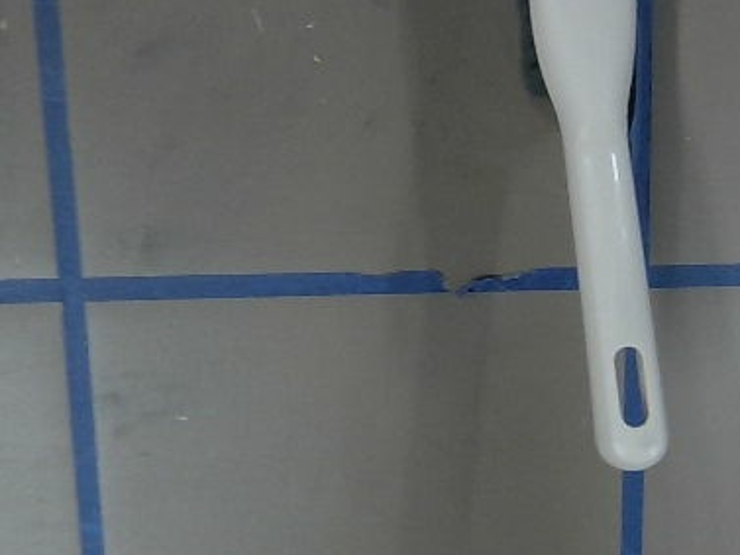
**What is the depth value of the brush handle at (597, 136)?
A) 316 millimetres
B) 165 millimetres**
A

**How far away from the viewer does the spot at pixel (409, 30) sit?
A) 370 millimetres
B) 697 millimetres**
A

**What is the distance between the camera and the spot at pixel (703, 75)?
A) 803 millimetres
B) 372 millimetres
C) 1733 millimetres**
B

